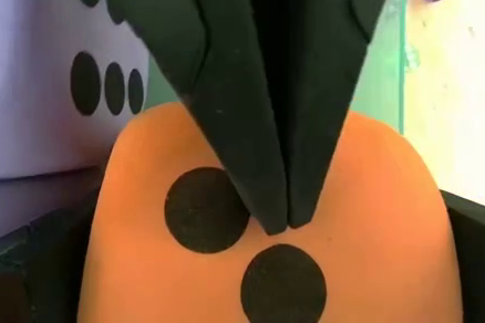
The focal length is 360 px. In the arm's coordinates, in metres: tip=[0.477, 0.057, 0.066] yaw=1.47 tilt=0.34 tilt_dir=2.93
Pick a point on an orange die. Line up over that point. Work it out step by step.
Orange die: pixel (202, 214)
Where the gripper would land: (260, 190)
Gap right in the picture ≈ -0.017 m
Gap up in the picture ≈ 0.001 m
Picture right, in the arm's axes = (cos(yaw), sin(yaw)) = (cos(1.47), sin(1.47)) = (0.101, 0.995)
Picture up, in the arm's axes = (-sin(yaw), cos(yaw)) = (-0.995, 0.101)
Move = gap right · picture right + gap up · picture up = -0.017 · (0.101, 0.995) + 0.001 · (-0.995, 0.101) = (-0.003, -0.017) m
Target = tip + move = (0.477, 0.057) + (-0.003, -0.017) = (0.474, 0.040) m
Distance to move = √((-0.003)² + (-0.017)²) = 0.017 m
Lined up before the move (within 0.02 m)? 0.017 < 0.02, so yes
